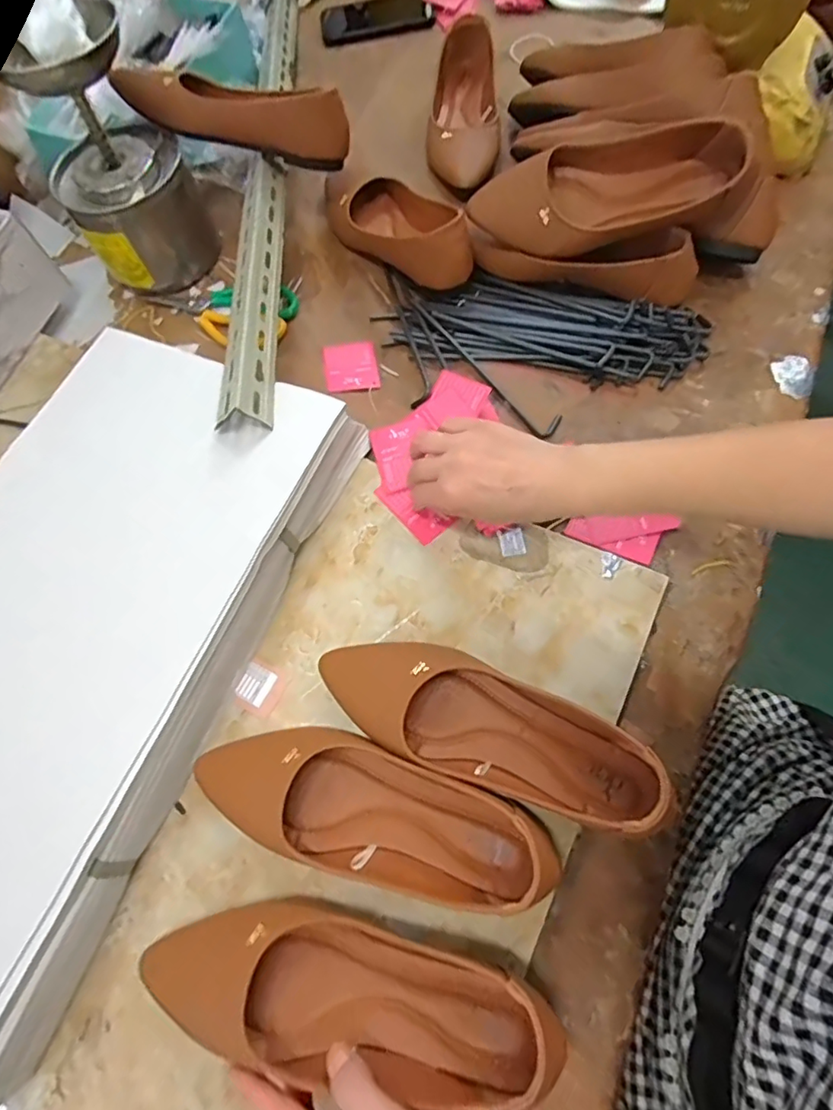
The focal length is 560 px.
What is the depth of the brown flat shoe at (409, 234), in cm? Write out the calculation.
Edges: (326, 191), (473, 264)
True span across the view ~ 18.7 cm
Span in pixels = sqrt((473 - 326)**2 + (264 - 191)**2) = 164 px
Depth = focal length * true span / span in pixels = 560 * 18.7 / 164 = 63.9 cm
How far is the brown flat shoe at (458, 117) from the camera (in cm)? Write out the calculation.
Edges: (463, 15), (463, 198)
True span across the view ~ 22.6 cm
Span in pixels = 198 - 15 = 183 px
Depth = focal length * true span / span in pixels = 560 * 22.6 / 183 = 69.2 cm
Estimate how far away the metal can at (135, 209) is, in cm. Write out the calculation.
Edges: (89, 135), (196, 282)
True span across the view ~ 20.4 cm
Span in pixels = sqrt((196 - 89)**2 + (282 - 135)**2) = 182 px
Depth = focal length * true span / span in pixels = 560 * 20.4 / 182 = 62.8 cm
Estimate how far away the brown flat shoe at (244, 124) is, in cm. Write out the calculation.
Edges: (117, 93), (349, 122)
True span across the view ~ 25.4 cm
Span in pixels = sqrt((349 - 117)**2 + (122 - 93)**2) = 234 px
Depth = focal length * true span / span in pixels = 560 * 25.4 / 234 = 60.8 cm
